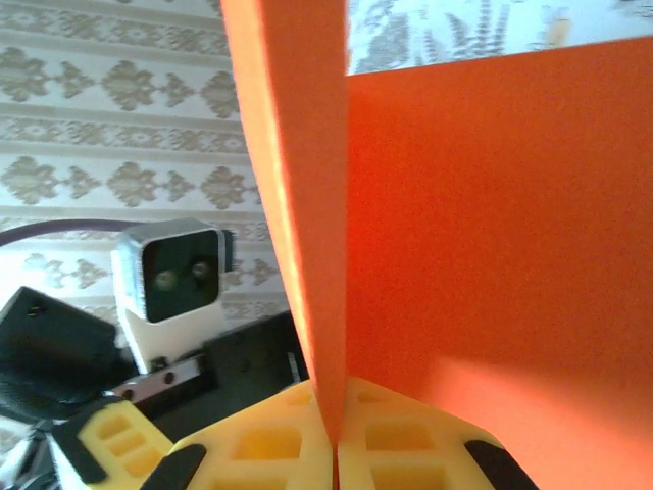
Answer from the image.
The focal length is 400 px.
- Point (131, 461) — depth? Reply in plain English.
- The camera is separated from point (131, 461) by 12.5 centimetres.
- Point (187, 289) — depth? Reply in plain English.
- The camera is separated from point (187, 289) by 19.3 centimetres.
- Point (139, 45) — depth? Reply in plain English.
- The camera is separated from point (139, 45) by 55.4 centimetres.
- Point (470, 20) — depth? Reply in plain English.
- The camera is separated from point (470, 20) by 26.4 centimetres.
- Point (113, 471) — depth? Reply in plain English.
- The camera is separated from point (113, 471) by 12.1 centimetres.
